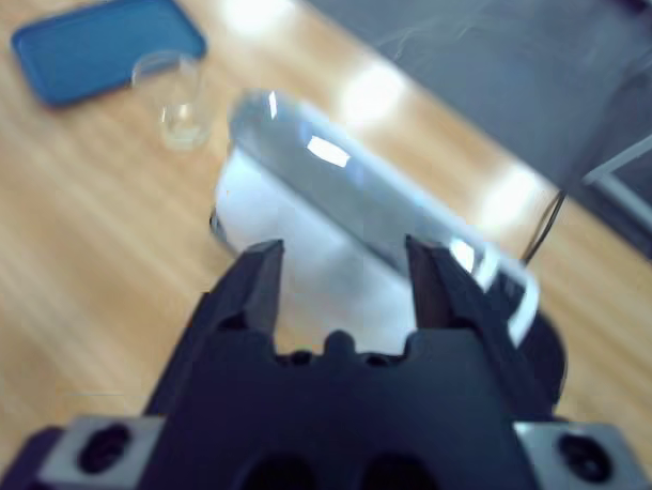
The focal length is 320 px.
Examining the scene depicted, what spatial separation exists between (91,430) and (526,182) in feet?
1.928

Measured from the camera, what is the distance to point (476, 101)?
1.649m

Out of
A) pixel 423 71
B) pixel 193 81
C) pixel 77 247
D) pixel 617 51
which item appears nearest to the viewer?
pixel 77 247

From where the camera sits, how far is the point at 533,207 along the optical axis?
18.96 inches

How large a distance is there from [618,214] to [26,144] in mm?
2120

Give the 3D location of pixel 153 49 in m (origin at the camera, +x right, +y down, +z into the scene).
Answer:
(-0.252, -0.285, 0.480)

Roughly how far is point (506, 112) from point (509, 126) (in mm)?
94

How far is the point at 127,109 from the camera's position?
0.439 m

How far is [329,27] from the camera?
0.559m

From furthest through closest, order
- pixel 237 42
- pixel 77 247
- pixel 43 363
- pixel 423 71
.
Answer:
pixel 423 71, pixel 237 42, pixel 77 247, pixel 43 363

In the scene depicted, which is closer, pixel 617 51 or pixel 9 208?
pixel 9 208

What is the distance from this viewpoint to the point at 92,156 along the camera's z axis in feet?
1.332

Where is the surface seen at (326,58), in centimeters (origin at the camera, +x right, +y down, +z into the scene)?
(0.1, -30.5, 53.0)

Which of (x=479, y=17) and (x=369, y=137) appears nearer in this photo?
(x=369, y=137)

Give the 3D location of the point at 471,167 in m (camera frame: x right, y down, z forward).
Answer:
(0.228, -0.121, 0.493)

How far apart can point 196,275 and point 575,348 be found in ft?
1.626

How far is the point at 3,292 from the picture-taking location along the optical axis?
0.336 metres

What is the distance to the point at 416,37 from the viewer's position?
1.765 meters

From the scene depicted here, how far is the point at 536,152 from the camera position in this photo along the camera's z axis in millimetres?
1575

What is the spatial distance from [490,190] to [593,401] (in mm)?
315

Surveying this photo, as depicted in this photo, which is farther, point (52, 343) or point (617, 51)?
point (617, 51)

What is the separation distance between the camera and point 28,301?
0.337 meters

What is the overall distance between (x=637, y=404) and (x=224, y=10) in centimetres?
84.5
